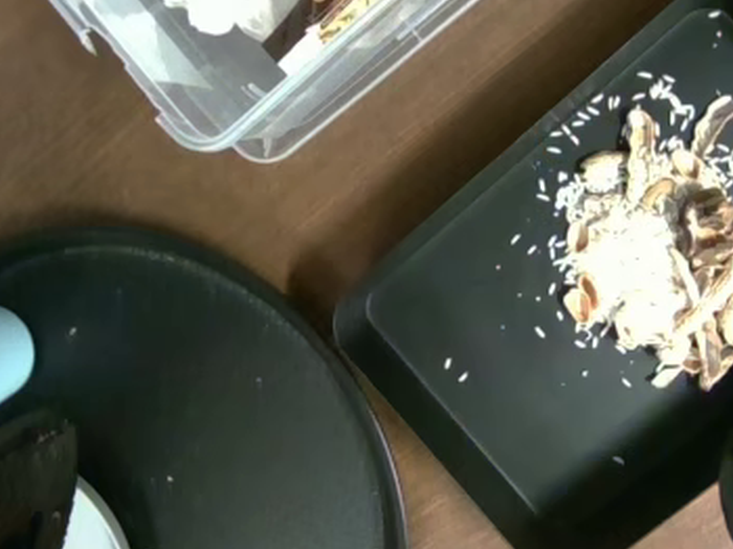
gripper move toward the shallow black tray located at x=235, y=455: 9.4cm to the left, then 23.0cm down, then 22.6cm forward
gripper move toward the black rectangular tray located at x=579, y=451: 9.9cm to the right, then 20.7cm down, then 20.7cm forward
